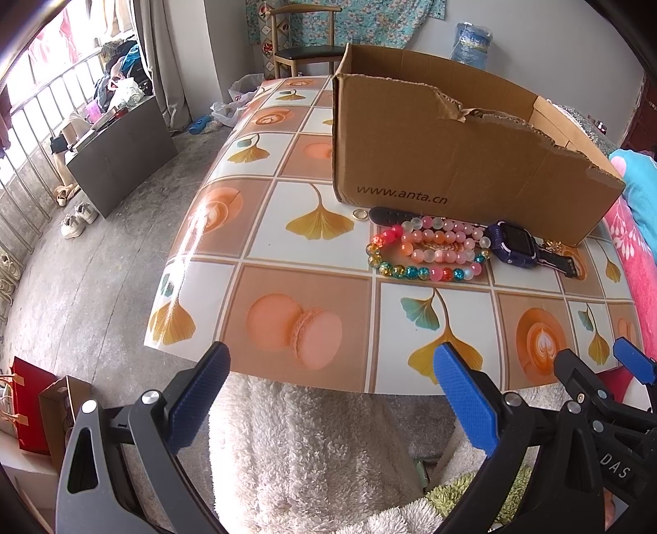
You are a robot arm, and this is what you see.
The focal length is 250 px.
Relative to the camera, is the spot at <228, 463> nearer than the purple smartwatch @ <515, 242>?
yes
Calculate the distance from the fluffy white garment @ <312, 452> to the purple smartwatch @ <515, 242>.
Looks like 0.238 m.
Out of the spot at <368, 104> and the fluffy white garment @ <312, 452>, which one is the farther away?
The fluffy white garment @ <312, 452> is further.
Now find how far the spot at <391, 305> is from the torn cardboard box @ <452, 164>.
Roughly 0.111 m in a straight line.
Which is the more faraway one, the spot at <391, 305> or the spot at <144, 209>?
The spot at <144, 209> is further.
